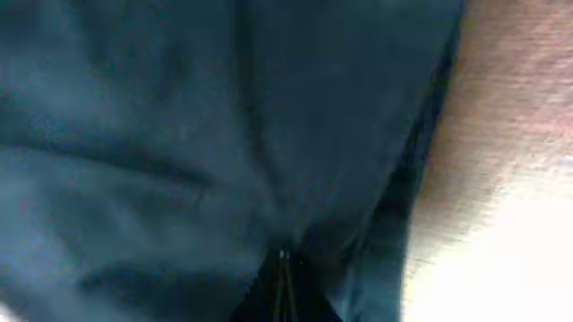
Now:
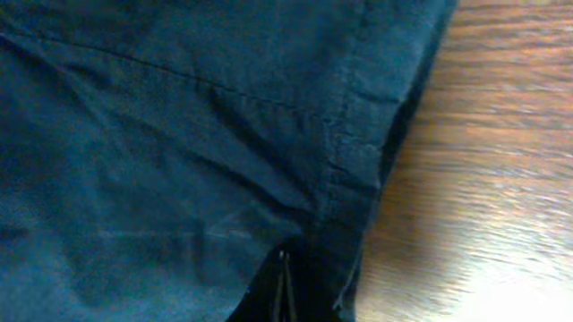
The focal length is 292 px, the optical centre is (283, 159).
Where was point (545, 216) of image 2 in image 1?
out of view
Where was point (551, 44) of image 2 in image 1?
out of view
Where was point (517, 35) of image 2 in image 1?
out of view
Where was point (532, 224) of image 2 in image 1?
out of view
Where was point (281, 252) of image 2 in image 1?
on the gripper
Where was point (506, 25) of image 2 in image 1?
out of view
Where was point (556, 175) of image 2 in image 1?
out of view
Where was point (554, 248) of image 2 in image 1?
out of view
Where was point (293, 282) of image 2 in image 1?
on the gripper
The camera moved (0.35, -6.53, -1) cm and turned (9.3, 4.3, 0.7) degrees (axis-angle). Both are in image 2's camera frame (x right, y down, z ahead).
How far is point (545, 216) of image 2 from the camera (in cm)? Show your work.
Same point in image 1: out of view, so can't triangulate
Depth by eye ≈ 7.4 cm
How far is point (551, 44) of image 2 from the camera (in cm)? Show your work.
Same point in image 1: out of view, so can't triangulate
Depth by eye ≈ 7.0 cm
